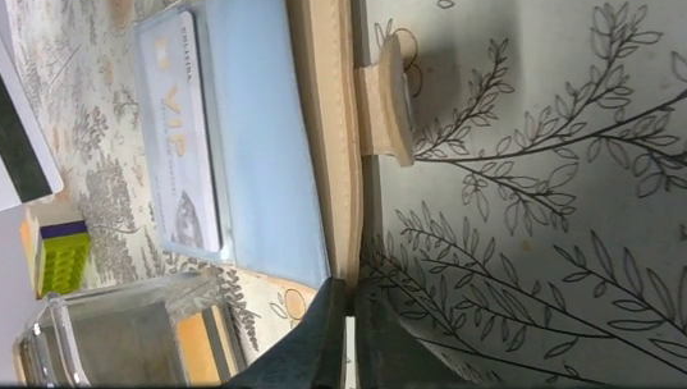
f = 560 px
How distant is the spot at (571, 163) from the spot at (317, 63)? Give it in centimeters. 7.1 centimeters
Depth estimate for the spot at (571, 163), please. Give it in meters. 0.100 meters
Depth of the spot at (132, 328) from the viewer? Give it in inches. 8.4 inches
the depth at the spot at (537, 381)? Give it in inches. 4.4 inches
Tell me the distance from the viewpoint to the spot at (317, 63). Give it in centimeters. 14.5 centimeters
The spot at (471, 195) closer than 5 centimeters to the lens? no
